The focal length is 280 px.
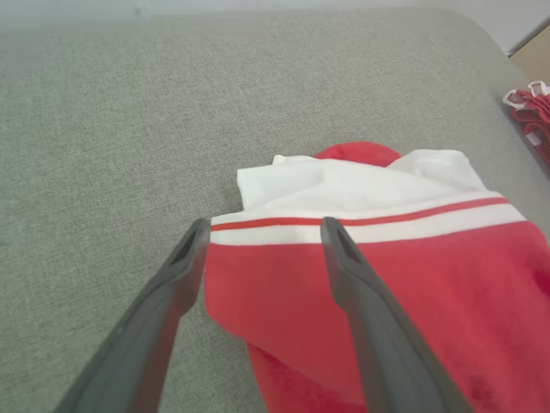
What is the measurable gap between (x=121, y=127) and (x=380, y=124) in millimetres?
206

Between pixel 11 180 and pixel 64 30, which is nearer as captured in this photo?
pixel 11 180

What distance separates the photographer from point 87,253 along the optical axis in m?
0.14

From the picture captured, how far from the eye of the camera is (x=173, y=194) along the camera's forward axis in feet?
0.54

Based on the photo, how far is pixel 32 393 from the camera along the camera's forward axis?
109 mm

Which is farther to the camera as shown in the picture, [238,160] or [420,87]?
[420,87]

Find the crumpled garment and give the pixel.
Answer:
(411,297)

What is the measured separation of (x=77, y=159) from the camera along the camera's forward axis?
15.6 centimetres

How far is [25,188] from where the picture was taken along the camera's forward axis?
141mm

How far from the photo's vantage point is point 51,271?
0.13 meters

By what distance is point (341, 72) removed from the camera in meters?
0.27

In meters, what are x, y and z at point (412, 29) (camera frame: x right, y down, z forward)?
(0.176, -0.226, 0.363)

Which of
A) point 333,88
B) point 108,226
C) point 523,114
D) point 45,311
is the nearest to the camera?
point 45,311

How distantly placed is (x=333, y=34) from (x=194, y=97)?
7.35 inches

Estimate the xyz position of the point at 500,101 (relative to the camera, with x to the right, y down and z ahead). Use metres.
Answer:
(0.276, -0.128, 0.346)

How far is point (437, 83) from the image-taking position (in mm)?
313

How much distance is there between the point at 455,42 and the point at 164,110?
0.41 metres

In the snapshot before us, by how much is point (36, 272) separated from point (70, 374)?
52mm
